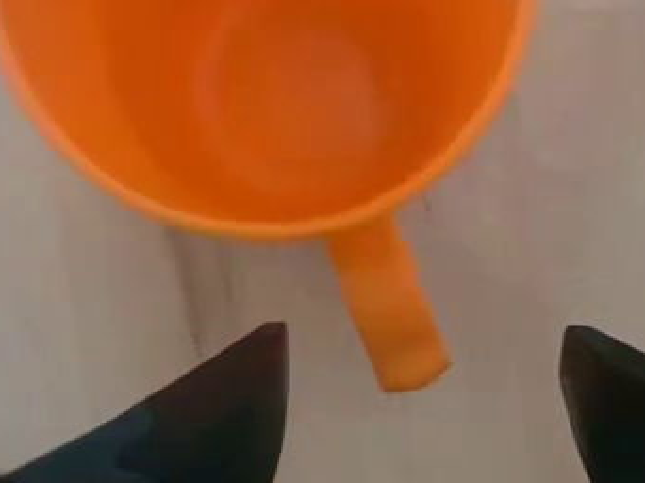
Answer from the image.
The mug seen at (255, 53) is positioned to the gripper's left.
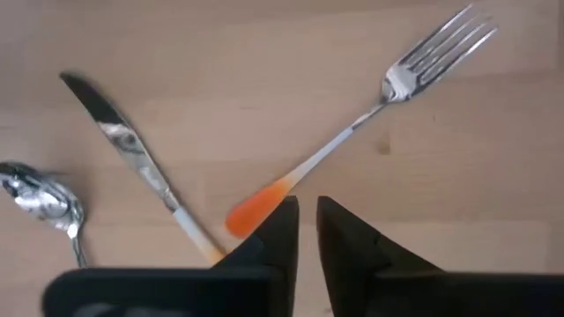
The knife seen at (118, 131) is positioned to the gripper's left.
